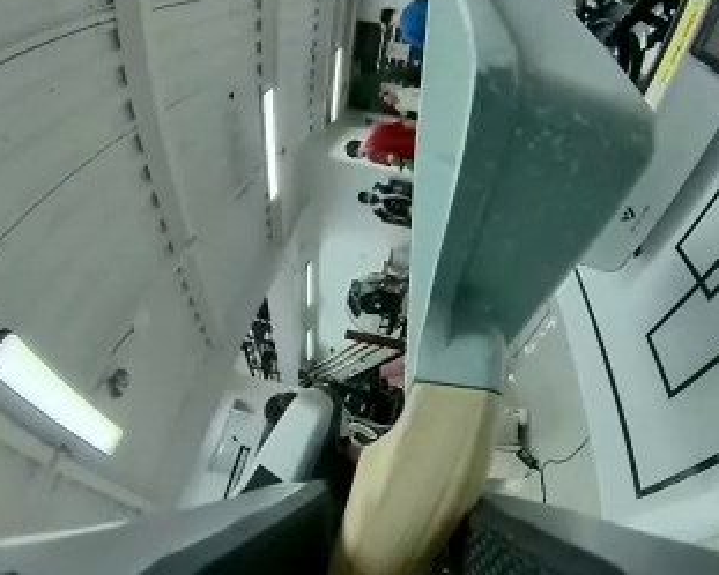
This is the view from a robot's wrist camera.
Need depth of the surface at (156,349) from the camera. Answer: 3.02 metres from the camera.
I'd like to know which is nearer the camera: the surface at (137,359) or the surface at (172,396). Answer: That's the surface at (137,359).
Report the depth value at the surface at (368,100). Answer: Somewhere near 5.68 metres.
Give the 3D distance separating the surface at (239,86) and the surface at (137,359). Answer: Just about 2.89 metres.
Looking at this photo, what's the depth of the surface at (338,31)? Answer: Around 4.85 metres.
